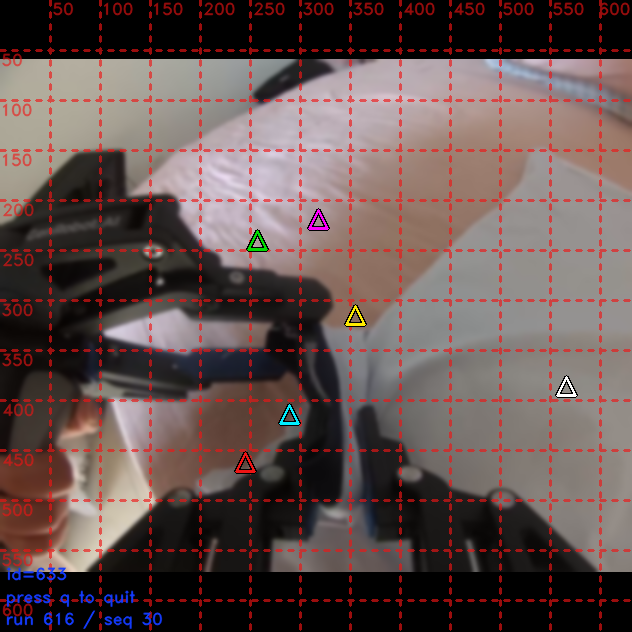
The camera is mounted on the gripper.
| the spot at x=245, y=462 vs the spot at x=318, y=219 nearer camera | spot at x=245, y=462 |
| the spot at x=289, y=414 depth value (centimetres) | 16.1 |
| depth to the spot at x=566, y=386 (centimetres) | 10.1 |
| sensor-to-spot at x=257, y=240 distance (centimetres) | 27.4 |
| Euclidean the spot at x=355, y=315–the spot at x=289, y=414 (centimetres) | 7.2 |
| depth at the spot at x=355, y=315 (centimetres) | 18.8 |
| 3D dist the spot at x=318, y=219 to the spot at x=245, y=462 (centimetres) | 20.2 |
